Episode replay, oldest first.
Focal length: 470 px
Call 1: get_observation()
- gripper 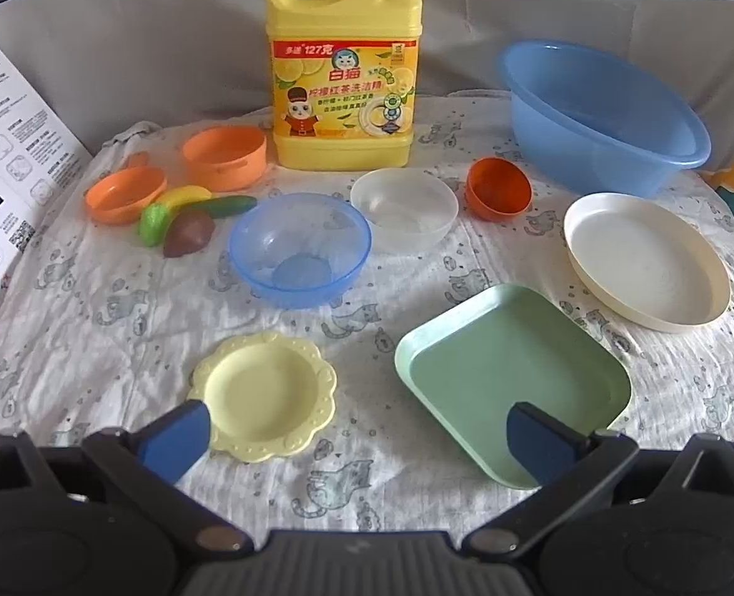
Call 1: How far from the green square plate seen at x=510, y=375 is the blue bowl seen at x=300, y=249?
Roughly 20.2 cm.

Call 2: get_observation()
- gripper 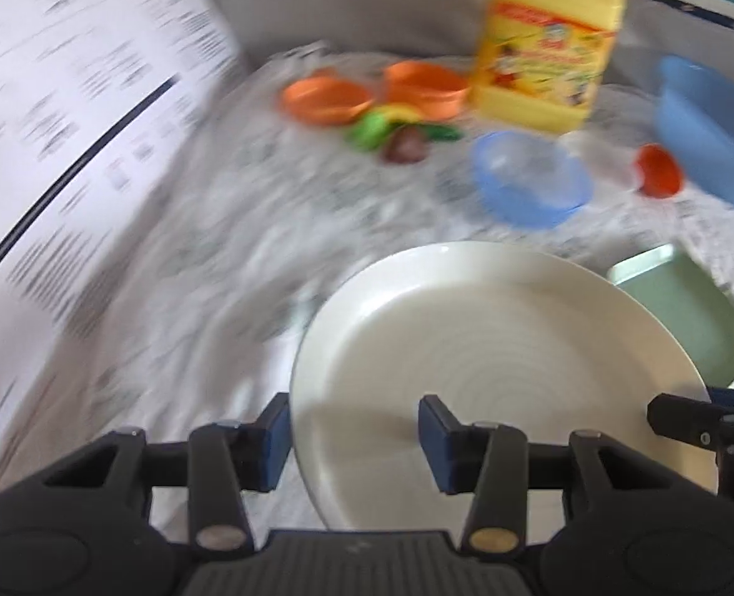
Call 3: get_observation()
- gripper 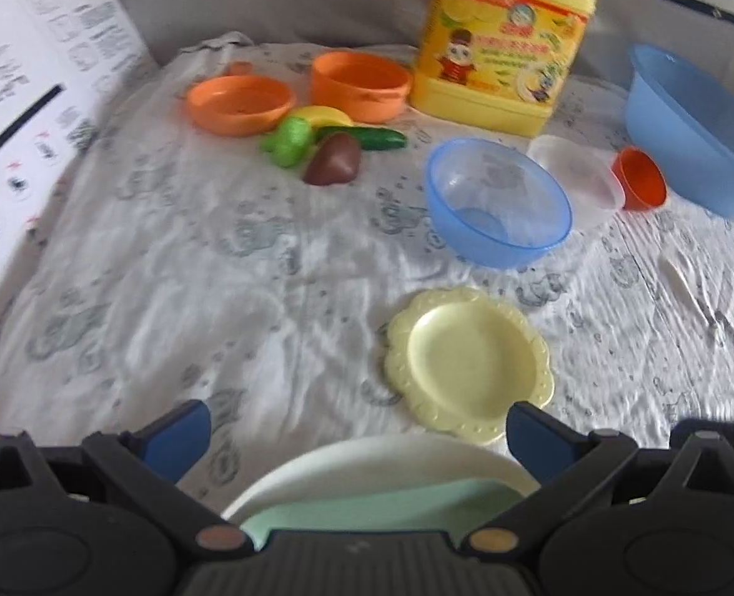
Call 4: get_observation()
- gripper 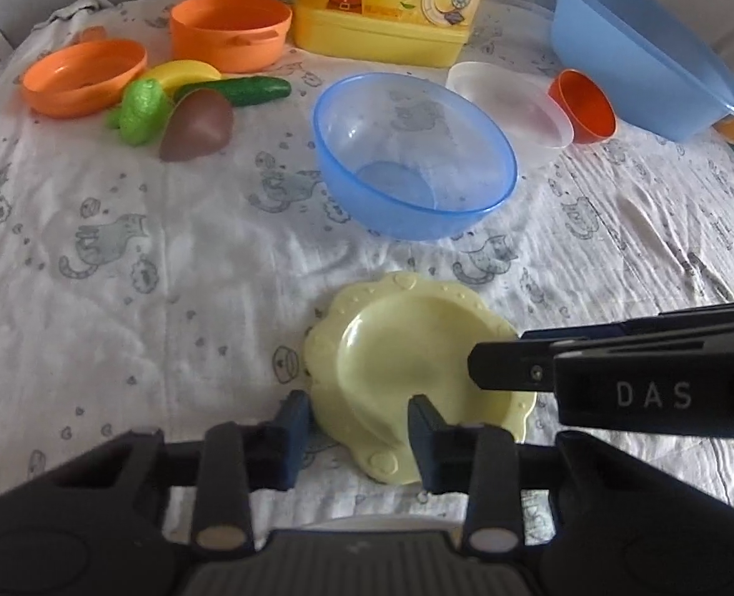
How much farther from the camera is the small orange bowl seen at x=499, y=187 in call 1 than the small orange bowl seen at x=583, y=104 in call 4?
9.7 cm.

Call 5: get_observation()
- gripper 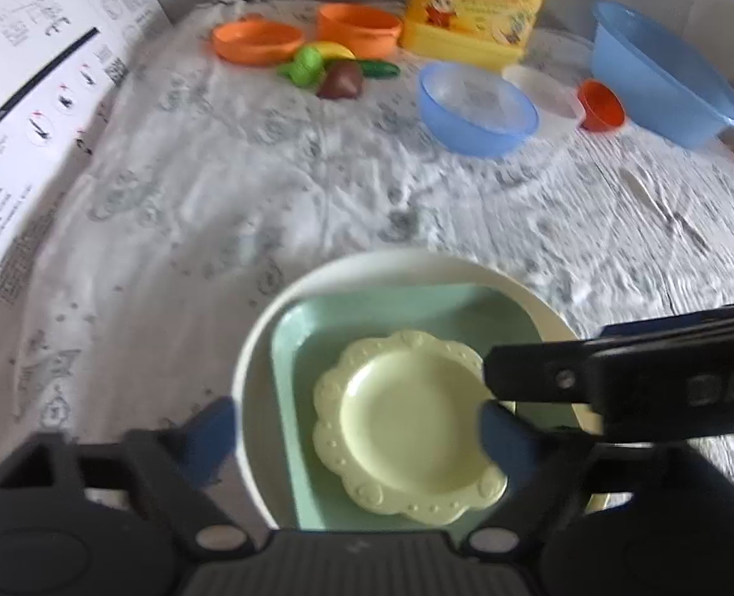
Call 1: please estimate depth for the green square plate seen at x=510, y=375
Roughly 31.2 cm.

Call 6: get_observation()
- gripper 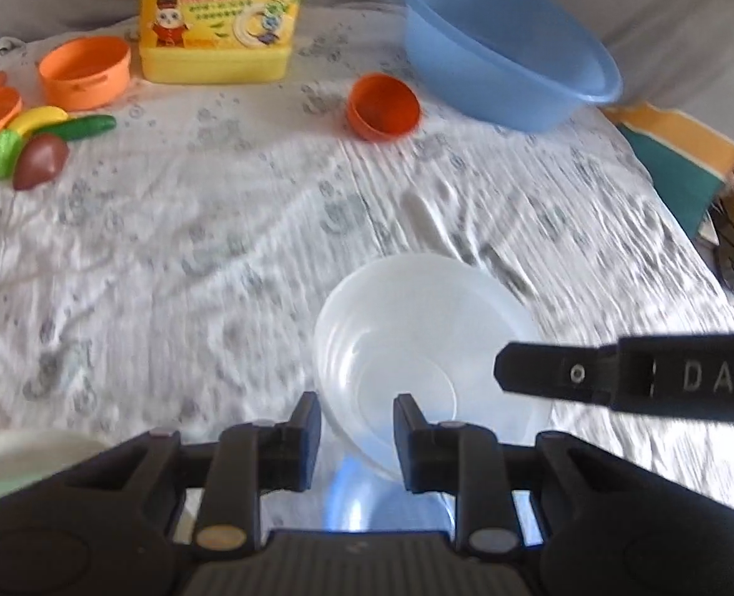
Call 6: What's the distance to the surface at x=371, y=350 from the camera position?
Roughly 16.1 cm.

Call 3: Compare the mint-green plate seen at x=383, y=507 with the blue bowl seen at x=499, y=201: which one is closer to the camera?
The mint-green plate.

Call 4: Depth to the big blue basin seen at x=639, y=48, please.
Roughly 31.2 cm.

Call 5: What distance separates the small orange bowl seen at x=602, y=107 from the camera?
Roughly 45.6 cm.

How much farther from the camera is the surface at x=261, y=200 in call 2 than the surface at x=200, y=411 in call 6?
14.3 cm.

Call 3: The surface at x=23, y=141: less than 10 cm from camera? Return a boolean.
False

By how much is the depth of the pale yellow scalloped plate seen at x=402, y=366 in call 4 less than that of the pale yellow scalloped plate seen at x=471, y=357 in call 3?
7.9 cm.

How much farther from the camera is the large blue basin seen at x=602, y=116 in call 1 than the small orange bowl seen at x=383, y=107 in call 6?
17.3 cm.

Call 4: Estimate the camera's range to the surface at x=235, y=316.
Roughly 18.7 cm.

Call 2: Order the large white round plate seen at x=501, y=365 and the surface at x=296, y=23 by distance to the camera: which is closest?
The large white round plate seen at x=501, y=365.

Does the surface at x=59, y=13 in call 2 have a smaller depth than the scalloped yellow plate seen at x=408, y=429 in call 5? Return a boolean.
False

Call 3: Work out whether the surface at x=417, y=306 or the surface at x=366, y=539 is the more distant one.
The surface at x=417, y=306.

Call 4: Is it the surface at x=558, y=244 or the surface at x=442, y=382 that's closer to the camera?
The surface at x=442, y=382.

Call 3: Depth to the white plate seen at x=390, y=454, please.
Roughly 19.7 cm.

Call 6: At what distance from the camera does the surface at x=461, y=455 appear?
Roughly 9.2 cm.

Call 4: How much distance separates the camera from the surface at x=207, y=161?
Roughly 23.7 cm.

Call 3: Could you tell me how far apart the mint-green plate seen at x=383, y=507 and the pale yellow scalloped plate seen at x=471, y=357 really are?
Roughly 10.4 cm.

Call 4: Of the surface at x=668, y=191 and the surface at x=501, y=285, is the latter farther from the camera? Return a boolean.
False

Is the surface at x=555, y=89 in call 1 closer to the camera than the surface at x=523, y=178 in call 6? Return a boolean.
False

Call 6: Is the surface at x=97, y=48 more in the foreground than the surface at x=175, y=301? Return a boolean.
False

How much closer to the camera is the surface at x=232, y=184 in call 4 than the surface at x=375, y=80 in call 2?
29.1 cm.

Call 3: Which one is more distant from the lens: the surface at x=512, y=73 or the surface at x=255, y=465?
The surface at x=512, y=73.

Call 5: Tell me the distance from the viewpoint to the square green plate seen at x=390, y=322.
Roughly 24.0 cm.

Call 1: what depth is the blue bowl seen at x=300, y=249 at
Roughly 39.4 cm.

